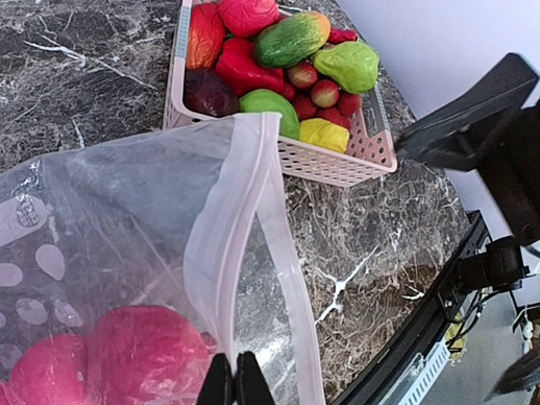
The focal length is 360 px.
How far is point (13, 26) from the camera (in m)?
0.348
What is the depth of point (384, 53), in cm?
73.7
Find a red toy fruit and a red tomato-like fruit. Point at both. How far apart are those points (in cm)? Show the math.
Red toy fruit: pixel (324, 94), depth ≈ 42.9 cm
Red tomato-like fruit: pixel (49, 376), depth ≈ 17.1 cm
Difference in the image plane ≈ 31.7 cm
Depth difference = 42.9 - 17.1 = 25.8 cm
Straight-line distance = sqrt(difference in the image plane^2 + depth difference^2) = sqrt(31.7^2 + 25.8^2) = 40.9 cm
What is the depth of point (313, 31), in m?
0.374
